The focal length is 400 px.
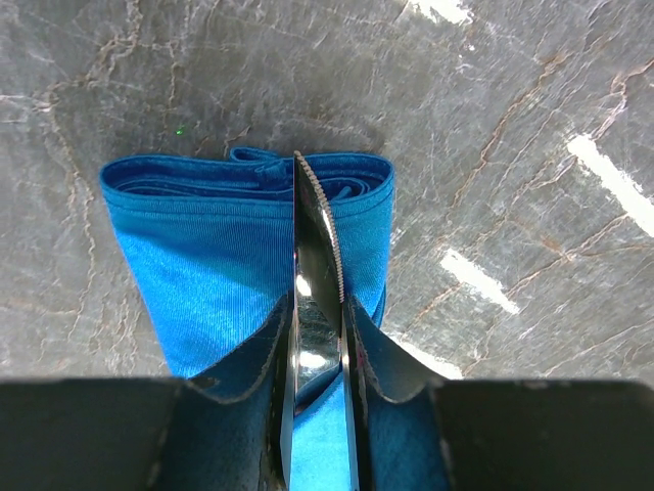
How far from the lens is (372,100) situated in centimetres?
12.4

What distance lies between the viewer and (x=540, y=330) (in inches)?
7.70

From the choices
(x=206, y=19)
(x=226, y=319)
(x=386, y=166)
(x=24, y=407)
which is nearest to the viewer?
(x=24, y=407)

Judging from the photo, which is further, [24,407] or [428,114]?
[428,114]

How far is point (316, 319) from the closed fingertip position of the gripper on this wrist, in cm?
1.2

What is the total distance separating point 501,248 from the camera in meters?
0.16

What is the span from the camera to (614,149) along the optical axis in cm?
14.0

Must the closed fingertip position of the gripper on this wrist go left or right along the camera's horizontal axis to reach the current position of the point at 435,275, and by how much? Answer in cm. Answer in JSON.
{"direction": "right", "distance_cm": 4.9}

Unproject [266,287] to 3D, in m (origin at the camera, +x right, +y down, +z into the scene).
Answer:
(-0.022, 0.015, 0.150)

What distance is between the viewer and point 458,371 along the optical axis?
21.0cm

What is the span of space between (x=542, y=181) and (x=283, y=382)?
116 mm

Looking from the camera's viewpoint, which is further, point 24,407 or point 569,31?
point 569,31

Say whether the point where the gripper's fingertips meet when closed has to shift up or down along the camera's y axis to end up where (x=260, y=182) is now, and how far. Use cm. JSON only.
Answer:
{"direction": "up", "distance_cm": 4.2}

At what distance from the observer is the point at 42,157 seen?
5.02 inches

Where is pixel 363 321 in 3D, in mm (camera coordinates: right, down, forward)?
(11, 21, 113)

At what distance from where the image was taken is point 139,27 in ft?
0.36

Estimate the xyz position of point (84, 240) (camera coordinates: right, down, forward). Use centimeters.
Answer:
(-8.9, -0.2, 14.7)

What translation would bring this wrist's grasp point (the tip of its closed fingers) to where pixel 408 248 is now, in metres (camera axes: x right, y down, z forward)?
(0.035, -0.020, 0.011)

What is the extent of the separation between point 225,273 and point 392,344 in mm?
74

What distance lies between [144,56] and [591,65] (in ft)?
0.44

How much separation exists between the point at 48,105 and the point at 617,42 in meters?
0.17

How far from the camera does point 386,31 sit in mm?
113

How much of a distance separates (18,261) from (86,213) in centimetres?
3.8

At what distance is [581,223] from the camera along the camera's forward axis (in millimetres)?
158

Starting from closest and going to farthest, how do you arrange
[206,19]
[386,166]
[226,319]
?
[206,19] < [386,166] < [226,319]

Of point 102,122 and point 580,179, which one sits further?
point 580,179

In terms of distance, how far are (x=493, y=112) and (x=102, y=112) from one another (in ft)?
0.40
